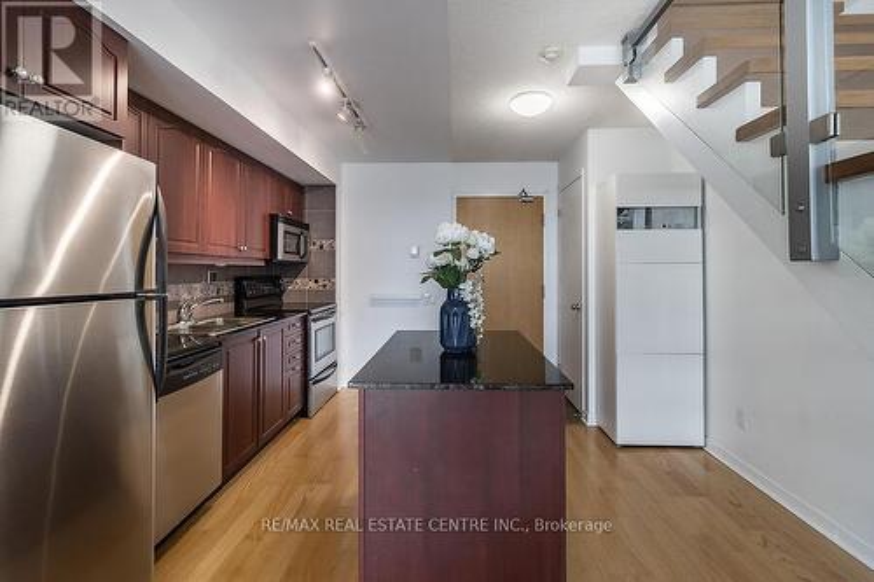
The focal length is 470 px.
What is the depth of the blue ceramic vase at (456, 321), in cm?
206.1
